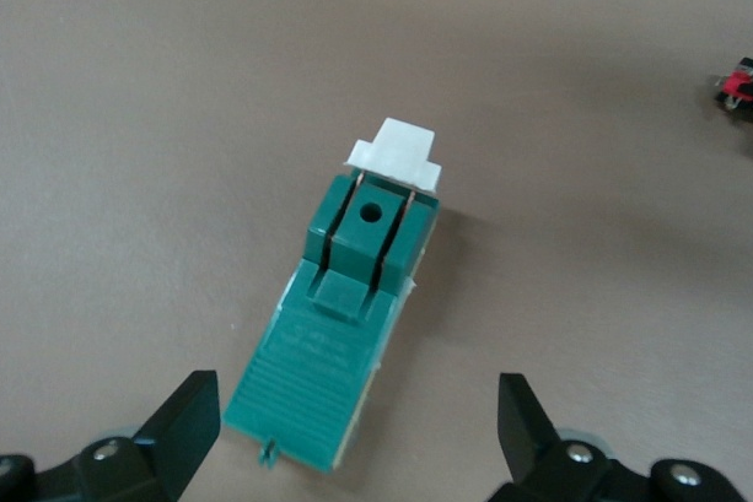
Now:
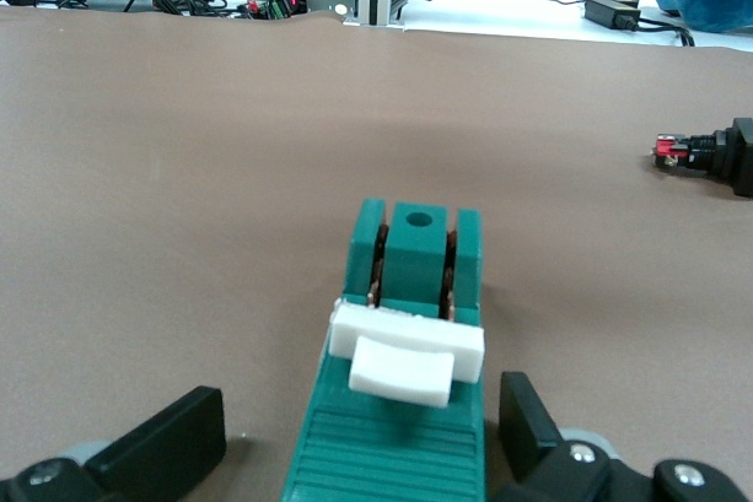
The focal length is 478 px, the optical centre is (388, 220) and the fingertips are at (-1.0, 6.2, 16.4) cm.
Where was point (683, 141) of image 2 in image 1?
out of view
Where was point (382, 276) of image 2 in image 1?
[330, 258]
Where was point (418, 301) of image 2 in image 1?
[355, 279]
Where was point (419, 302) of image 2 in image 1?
[355, 280]
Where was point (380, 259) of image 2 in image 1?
[328, 247]
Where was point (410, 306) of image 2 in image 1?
[348, 280]
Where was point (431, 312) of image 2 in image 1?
[363, 288]
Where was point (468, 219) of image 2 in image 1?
[413, 218]
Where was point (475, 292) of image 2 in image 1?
[397, 287]
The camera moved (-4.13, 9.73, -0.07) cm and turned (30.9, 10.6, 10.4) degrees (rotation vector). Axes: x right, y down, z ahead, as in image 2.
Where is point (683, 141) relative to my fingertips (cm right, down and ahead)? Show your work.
Match in image 1: out of view, so can't triangulate
Estimated depth ≈ 30.4 cm
Right of the camera ≈ 19.0 cm
Down from the camera ≈ -5.0 cm
From the fingertips = (right, down, depth) − fingertips = (19.0, -5.0, 30.4) − (-1.0, 6.2, 16.4) = (20.0, -11.2, 14.0) cm
Between the fingers? no
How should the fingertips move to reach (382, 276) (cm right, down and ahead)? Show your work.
Match in image 1: (330, 258)
Lens distortion: small
Corrected for the turn = (330, 258) rotated by (-30.9, -10.6, -10.4) degrees = (248, 593)
Shift in y = 593 − 276 = 317 px
Pixels from centre = 593 − 220 = 373 px
Depth = (focal length × move down − pixels from centre × move ahead) / shift = (478 × 9.73 − 373 × (-0.07)) / 317 = (4650.94 − (-26.11)) / 317 = 4677.05 / 317 = 14.8 cm
Right of the camera = (x − centre x) × depth / focal length = (382 − 388) × 14.8 / 478 = -0.2 cm
Down from the camera = (y − centre y) × depth / focal length = (276 − 220) × 14.8 / 478 = 1.7 cm
From the fingertips = (right, down, depth) − fingertips = (-0.2, 1.7, 14.8) − (-1.0, 6.2, 16.4) = (0.8, -4.5, -1.6) cm
Between the fingers? no
